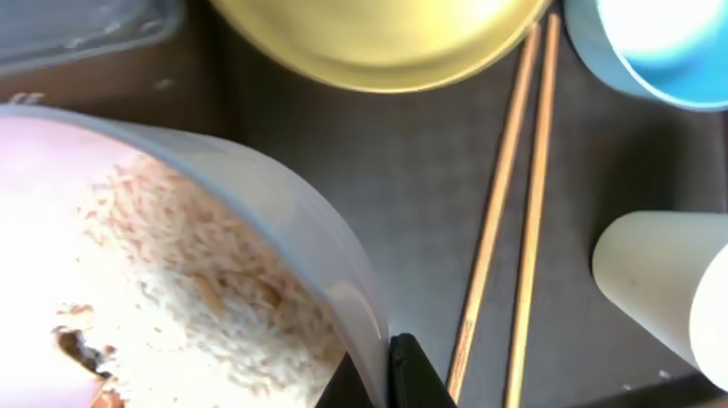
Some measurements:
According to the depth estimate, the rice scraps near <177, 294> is 12 centimeters from the camera.
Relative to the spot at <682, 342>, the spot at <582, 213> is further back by 7 centimeters.
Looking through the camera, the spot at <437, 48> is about 22 centimeters away.
